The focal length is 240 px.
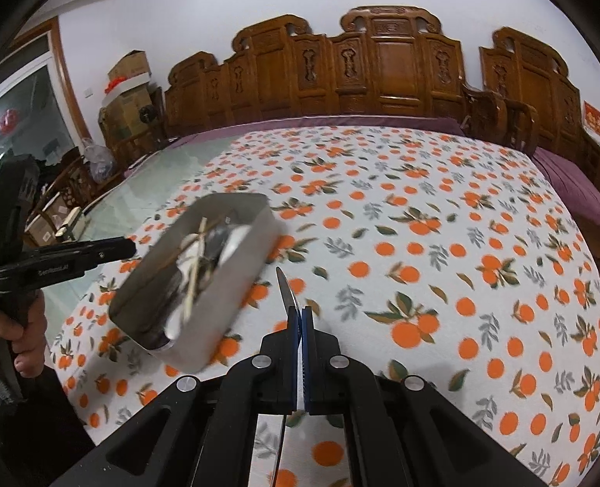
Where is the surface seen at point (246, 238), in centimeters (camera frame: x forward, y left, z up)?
(22.7, 5.2, 0.5)

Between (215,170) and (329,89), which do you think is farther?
(329,89)

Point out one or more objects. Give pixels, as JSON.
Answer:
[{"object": "slim metal utensil handle", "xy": [286, 290]}]

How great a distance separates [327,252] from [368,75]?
115.7cm

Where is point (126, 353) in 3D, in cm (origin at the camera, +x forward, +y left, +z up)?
(20.2, 20.2, -12.5)

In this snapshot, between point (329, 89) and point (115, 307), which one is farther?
point (329, 89)

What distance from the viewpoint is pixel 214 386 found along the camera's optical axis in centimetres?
6.7

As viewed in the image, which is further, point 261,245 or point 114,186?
point 114,186

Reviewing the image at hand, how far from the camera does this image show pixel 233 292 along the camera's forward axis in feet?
0.71

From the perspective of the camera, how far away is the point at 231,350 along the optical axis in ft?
0.64

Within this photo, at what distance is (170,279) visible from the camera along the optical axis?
274 millimetres

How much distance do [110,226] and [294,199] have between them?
1.644 feet

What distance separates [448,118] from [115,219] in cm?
137.5

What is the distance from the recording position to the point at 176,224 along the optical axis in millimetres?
280

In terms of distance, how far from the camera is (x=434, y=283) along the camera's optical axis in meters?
0.20

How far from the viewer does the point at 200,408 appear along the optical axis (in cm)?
5.8

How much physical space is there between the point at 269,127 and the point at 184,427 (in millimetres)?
1285

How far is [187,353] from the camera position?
16.4cm
